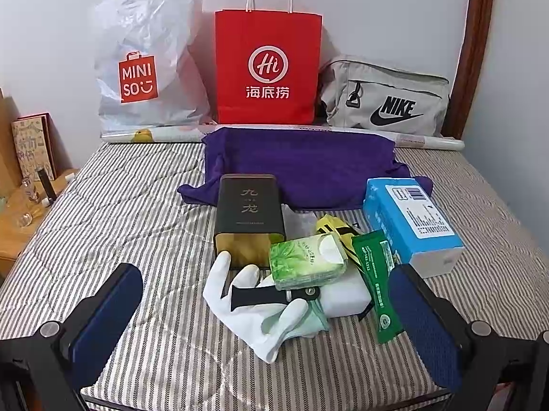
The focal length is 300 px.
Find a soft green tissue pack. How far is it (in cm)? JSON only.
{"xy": [312, 260], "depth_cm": 28.4}
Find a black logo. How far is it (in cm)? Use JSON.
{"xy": [399, 108], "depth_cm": 62.8}
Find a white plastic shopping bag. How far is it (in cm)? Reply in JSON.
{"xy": [147, 75], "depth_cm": 52.9}
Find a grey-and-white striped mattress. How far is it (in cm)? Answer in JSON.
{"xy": [176, 368], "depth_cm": 23.4}
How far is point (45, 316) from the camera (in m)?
0.25
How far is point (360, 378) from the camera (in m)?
0.23
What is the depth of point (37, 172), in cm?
62.3
